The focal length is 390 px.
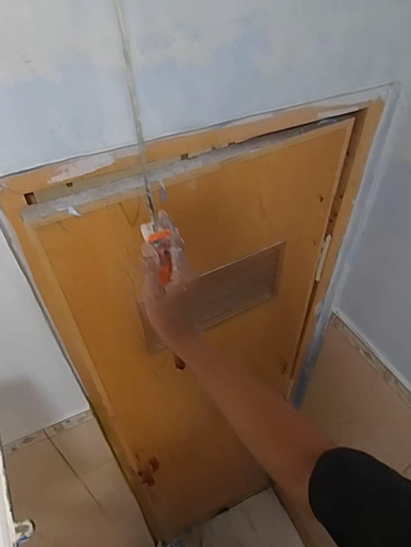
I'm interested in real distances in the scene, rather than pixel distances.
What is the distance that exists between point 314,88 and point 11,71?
45.2cm

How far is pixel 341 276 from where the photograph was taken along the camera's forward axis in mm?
1063

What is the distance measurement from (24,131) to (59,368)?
0.47m

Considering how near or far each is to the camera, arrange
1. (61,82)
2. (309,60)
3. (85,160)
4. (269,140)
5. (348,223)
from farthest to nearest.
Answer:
1. (348,223)
2. (269,140)
3. (309,60)
4. (85,160)
5. (61,82)

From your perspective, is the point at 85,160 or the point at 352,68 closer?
the point at 85,160

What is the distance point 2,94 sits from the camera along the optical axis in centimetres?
47.4

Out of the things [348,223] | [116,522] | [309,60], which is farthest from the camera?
[116,522]

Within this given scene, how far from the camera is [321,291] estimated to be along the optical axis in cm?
110.8

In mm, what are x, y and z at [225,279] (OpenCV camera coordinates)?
(46, 16, 913)

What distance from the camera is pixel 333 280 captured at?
3.524 ft

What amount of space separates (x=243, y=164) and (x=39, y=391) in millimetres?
608

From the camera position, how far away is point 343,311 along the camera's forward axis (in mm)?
1119

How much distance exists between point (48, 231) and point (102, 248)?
0.308ft

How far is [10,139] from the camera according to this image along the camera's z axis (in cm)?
49.8

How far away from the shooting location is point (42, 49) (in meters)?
0.46

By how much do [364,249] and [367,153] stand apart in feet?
0.78

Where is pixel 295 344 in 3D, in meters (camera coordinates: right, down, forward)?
(0.288, 0.231, 1.249)

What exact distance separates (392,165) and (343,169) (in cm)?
9.3

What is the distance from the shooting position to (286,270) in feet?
3.21

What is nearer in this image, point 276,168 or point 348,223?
point 276,168

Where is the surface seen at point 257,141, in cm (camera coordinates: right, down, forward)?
(8.8, -22.1, 68.6)

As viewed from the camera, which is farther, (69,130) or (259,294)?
(259,294)

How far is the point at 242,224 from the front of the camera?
0.80 metres
